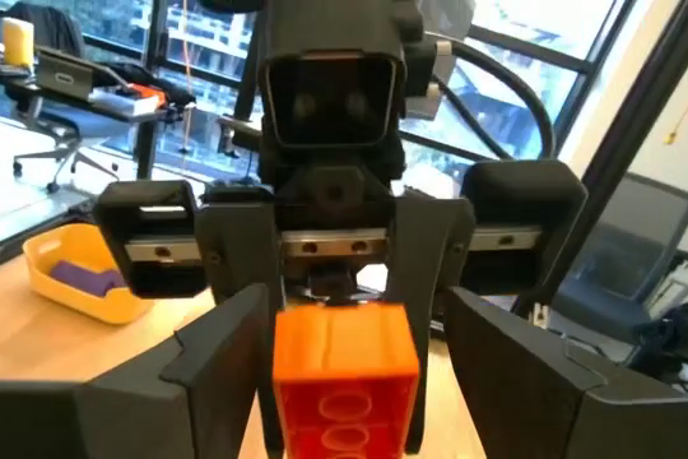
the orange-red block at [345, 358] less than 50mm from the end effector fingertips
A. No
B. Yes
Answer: B
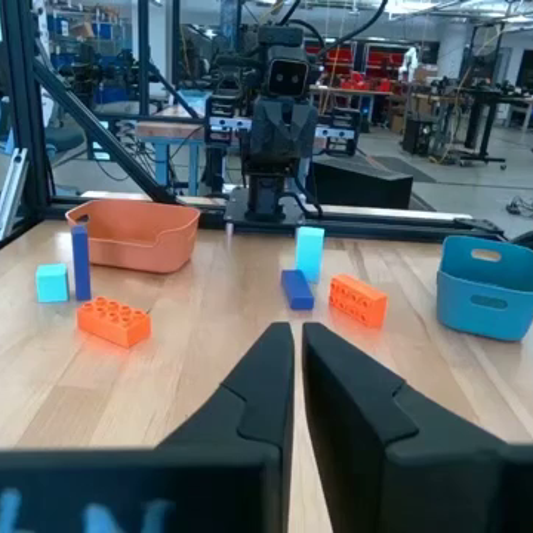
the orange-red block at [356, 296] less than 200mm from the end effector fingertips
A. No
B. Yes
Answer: A
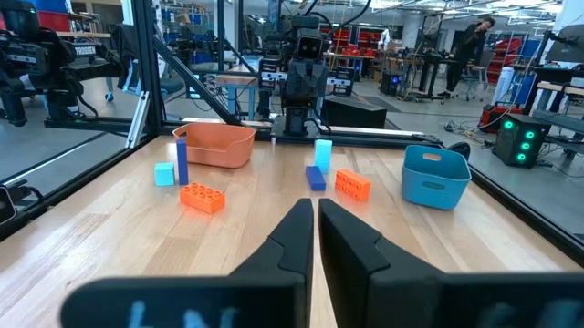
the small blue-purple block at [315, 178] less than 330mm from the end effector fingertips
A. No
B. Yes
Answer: A
